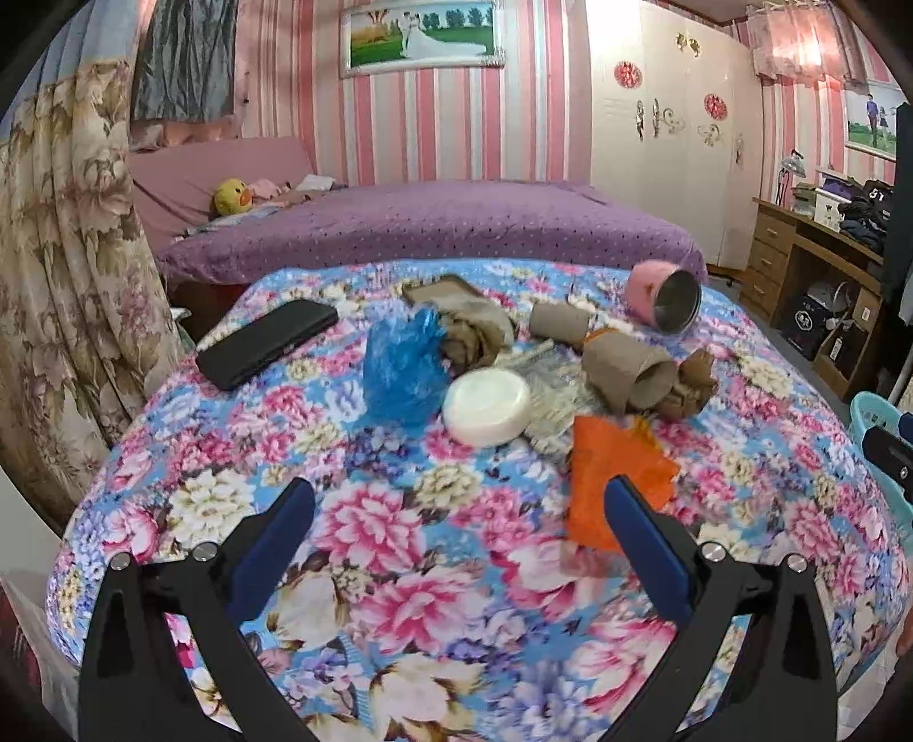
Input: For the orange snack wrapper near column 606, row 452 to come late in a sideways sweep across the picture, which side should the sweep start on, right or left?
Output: left
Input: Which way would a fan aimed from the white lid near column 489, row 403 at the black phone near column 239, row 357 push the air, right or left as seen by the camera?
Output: left
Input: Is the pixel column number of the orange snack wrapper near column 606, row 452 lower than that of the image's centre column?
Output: no
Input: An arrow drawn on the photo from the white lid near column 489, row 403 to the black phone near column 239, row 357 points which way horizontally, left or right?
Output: left
